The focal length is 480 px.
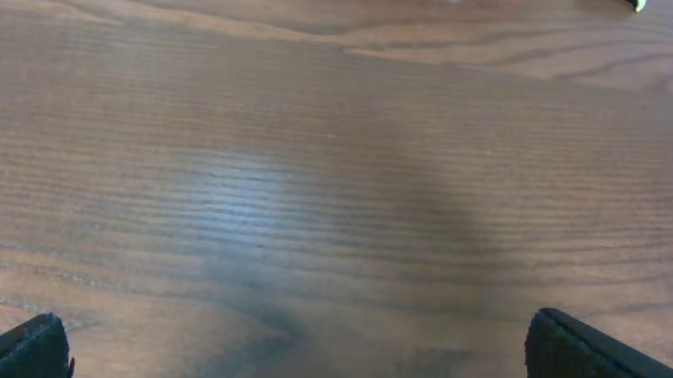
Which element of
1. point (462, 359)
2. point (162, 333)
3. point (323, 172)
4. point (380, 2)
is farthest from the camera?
point (380, 2)

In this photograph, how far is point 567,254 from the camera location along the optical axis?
250 mm

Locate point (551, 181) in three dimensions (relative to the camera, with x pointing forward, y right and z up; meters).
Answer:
(0.275, 0.118, 0.004)

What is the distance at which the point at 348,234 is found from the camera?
9.06 inches

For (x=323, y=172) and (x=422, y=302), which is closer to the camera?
(x=422, y=302)

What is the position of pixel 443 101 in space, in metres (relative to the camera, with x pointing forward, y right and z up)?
(0.292, 0.063, 0.053)

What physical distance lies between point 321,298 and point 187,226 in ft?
0.227

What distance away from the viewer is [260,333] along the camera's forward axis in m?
0.196

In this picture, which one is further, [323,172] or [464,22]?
[464,22]

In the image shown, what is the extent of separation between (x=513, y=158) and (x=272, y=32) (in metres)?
0.163

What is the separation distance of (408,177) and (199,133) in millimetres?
113

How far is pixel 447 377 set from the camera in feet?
0.670

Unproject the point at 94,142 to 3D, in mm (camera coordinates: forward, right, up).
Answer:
(227, -122, 24)

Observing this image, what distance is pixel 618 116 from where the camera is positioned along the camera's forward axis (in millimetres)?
317

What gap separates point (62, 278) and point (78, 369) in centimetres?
3.9

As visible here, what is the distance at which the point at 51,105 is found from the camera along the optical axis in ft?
0.764

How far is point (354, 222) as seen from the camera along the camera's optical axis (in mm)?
234

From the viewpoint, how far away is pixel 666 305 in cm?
24.7

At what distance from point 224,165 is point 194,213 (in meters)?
0.031

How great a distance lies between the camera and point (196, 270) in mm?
204

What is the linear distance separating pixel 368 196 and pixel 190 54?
0.443 feet

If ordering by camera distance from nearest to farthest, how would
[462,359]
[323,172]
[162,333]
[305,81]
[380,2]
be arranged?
[162,333], [462,359], [323,172], [305,81], [380,2]

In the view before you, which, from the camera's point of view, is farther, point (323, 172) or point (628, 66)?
point (628, 66)
